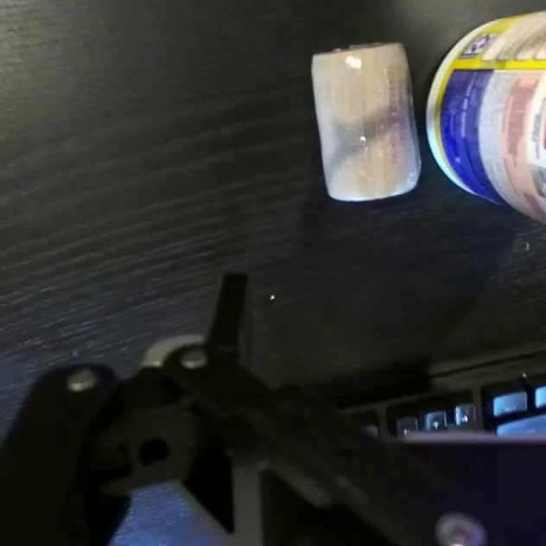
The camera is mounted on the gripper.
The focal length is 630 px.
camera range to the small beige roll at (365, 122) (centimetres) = 34.0
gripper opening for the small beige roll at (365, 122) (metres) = 0.053
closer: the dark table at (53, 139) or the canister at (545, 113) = canister
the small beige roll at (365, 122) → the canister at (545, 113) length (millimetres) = 111
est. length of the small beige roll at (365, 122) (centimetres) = 8.3
